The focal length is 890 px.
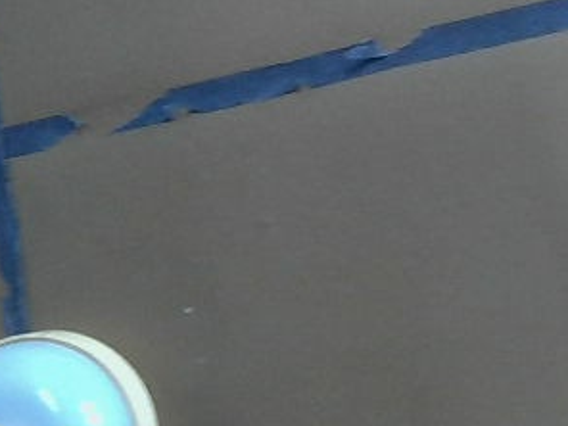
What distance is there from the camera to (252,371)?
0.850 ft

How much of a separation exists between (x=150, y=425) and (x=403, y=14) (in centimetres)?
13.8

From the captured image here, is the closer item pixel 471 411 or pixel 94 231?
pixel 471 411

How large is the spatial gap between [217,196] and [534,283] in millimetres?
94

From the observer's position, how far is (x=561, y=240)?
9.81 inches

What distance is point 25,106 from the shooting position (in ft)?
0.906

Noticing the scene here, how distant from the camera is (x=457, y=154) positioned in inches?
10.06

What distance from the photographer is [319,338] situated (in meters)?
0.257

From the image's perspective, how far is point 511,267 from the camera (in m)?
0.251

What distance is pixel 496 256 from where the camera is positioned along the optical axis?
25.2 centimetres

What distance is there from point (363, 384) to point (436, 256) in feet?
0.138

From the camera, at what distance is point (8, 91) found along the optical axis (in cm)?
27.8

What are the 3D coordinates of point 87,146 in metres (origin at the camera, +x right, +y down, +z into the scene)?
(-0.060, -0.020, 0.272)

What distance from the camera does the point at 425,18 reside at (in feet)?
0.852

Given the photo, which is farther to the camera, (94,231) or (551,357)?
(94,231)

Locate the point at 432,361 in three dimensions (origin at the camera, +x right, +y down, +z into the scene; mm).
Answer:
(42, 42, 252)

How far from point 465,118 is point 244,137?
65mm

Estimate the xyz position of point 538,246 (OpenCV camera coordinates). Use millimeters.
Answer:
(71, 9, 250)

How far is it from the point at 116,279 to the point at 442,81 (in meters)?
0.113
